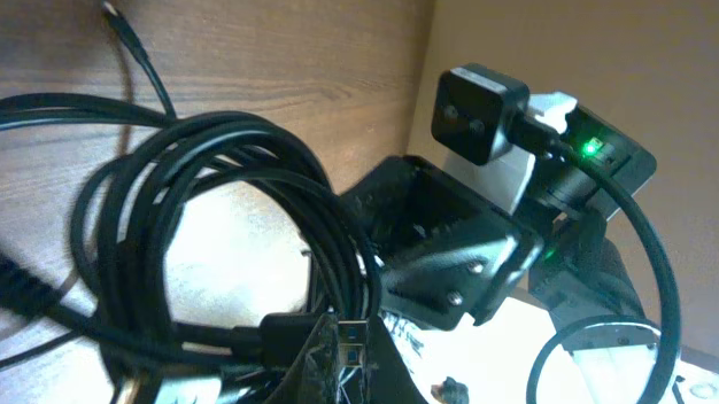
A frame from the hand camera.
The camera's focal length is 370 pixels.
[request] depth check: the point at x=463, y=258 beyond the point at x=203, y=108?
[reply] no
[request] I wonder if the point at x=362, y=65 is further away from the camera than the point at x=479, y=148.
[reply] yes
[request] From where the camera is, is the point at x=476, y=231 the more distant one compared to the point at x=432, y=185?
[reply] no
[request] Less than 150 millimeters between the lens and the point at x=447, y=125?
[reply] no
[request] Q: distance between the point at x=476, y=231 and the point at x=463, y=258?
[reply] ~17 millimeters
